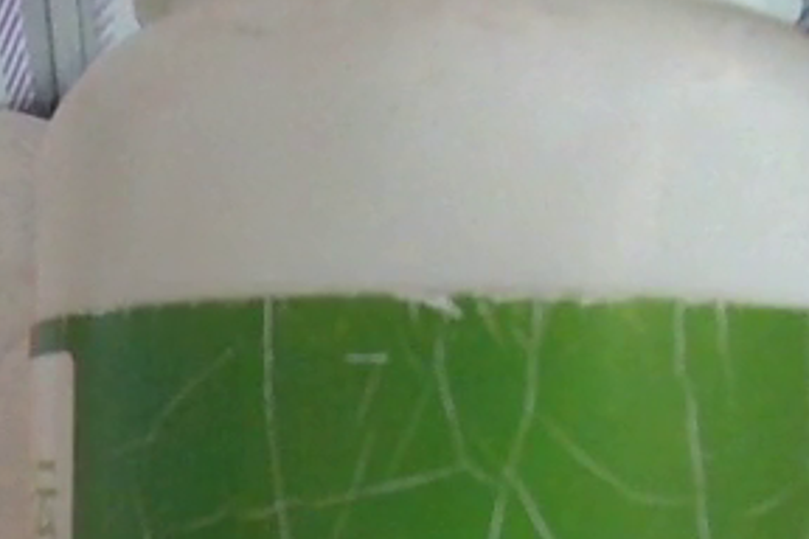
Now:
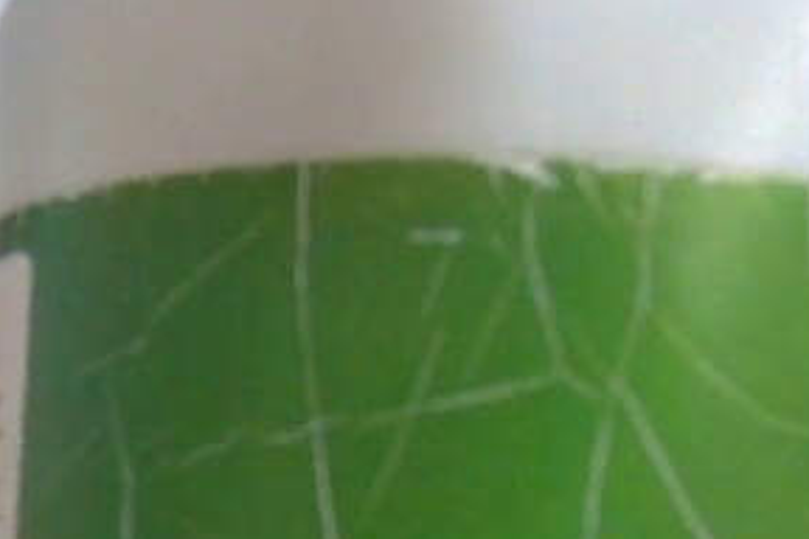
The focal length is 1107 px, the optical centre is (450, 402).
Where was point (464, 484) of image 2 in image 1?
moved
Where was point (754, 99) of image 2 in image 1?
moved
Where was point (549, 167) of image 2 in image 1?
moved
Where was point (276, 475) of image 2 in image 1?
moved
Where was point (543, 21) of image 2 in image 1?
moved
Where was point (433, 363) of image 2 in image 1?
moved
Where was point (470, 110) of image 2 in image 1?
moved
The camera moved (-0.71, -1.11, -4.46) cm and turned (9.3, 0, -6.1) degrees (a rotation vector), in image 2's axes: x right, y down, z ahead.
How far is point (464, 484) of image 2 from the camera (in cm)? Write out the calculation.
In image 1: it moved, so can't triangulate
Depth by eye ≈ 4.8 cm
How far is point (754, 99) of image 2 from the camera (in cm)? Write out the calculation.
In image 1: it moved, so can't triangulate
Depth by eye ≈ 5.1 cm
